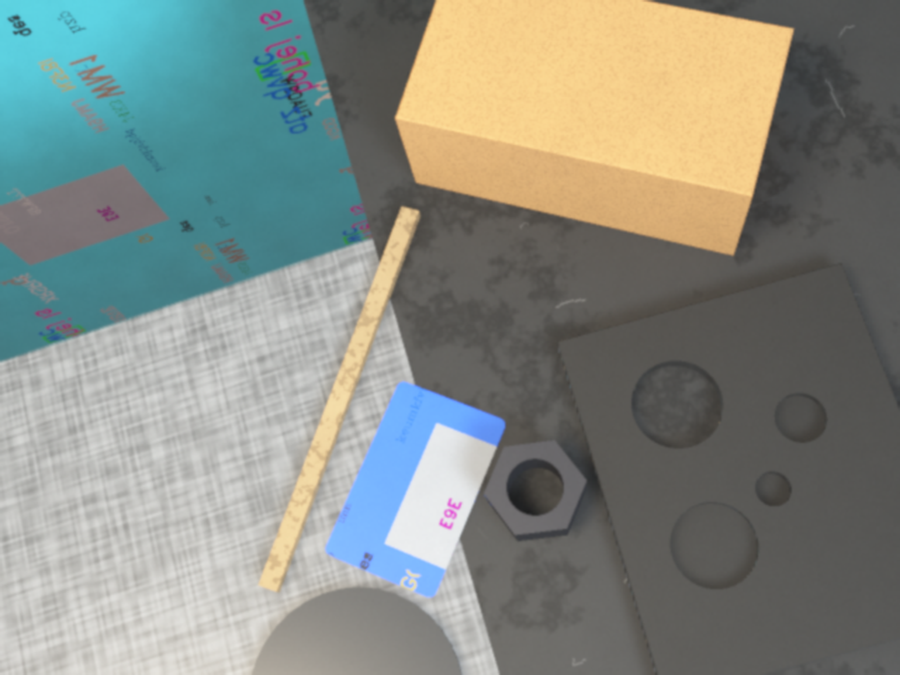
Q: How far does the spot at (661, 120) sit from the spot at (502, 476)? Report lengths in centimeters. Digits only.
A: 17
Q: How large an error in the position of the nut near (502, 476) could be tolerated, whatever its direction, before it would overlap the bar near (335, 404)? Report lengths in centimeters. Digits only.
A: 8
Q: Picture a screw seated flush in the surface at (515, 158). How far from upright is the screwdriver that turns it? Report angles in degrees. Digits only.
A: 90
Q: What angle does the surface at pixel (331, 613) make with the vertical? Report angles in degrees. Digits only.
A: 90
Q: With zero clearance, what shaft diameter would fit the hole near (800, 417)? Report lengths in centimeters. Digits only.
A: 2
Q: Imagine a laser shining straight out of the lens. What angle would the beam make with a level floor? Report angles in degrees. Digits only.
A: 71
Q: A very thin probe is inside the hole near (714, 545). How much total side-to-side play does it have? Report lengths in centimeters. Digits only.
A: 4
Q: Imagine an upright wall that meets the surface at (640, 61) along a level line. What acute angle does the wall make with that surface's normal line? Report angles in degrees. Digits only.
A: 0
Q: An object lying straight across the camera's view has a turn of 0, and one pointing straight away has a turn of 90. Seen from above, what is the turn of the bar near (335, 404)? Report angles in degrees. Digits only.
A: 71
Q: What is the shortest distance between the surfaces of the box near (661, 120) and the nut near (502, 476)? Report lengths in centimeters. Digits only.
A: 11
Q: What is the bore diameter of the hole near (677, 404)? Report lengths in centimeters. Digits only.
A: 4
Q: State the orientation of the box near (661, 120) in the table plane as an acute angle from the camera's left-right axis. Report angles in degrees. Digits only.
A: 17
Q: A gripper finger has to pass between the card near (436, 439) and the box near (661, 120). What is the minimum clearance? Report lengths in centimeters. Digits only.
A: 10
